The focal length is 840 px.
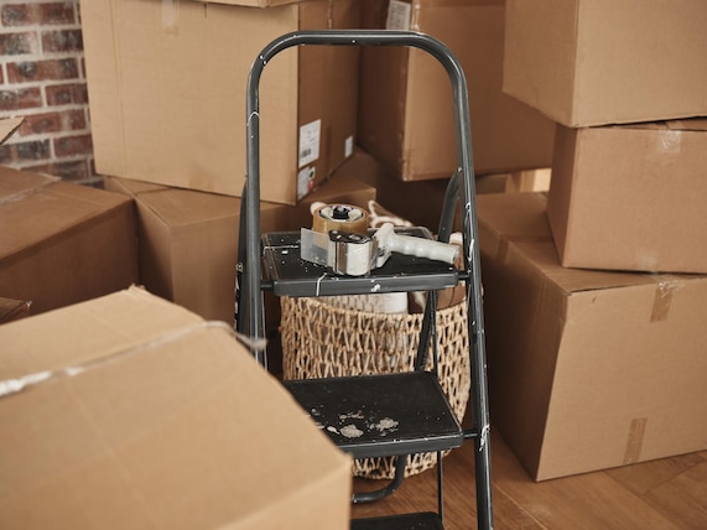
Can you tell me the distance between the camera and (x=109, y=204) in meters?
1.97

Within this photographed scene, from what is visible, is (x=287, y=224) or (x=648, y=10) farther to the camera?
(x=287, y=224)

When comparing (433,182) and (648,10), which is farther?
(433,182)

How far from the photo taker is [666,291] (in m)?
1.78

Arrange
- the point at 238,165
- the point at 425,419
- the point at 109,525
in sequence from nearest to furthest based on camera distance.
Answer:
the point at 109,525
the point at 425,419
the point at 238,165

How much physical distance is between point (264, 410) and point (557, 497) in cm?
132

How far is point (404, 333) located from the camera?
1.73 m

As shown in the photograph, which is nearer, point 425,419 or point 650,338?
point 425,419

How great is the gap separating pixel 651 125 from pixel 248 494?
131cm

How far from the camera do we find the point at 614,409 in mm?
1882

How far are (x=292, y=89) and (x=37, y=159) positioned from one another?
89 cm

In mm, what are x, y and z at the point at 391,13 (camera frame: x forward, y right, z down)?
(2101, 96, -633)

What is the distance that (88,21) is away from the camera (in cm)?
194

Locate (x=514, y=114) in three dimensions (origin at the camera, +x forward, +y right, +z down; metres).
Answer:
(2.23, 0.43, -0.40)

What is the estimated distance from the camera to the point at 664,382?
6.19 feet

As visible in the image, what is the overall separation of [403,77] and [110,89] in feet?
2.34

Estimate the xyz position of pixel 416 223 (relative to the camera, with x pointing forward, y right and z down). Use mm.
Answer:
(2501, 189, -124)

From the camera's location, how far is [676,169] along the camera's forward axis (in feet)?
5.52

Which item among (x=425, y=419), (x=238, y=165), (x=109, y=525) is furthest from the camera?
(x=238, y=165)

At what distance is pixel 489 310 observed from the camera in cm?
206

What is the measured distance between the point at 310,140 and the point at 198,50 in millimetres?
325

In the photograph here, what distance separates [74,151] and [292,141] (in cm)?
81

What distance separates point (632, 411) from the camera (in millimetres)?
1901
